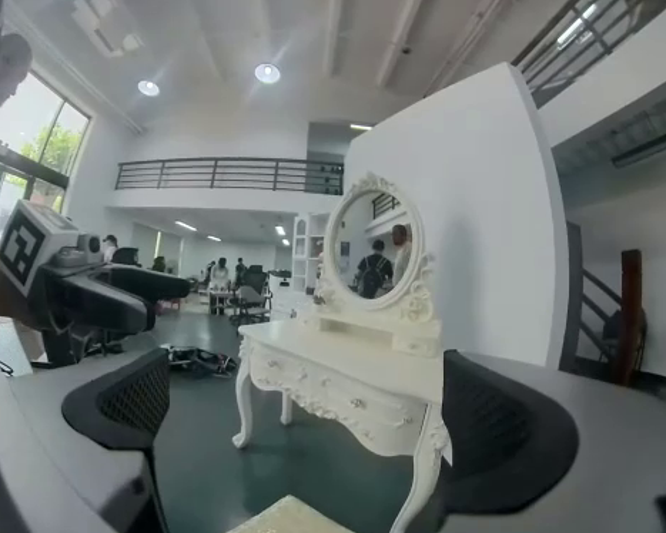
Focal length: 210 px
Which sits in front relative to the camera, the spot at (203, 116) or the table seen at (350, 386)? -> The table seen at (350, 386)
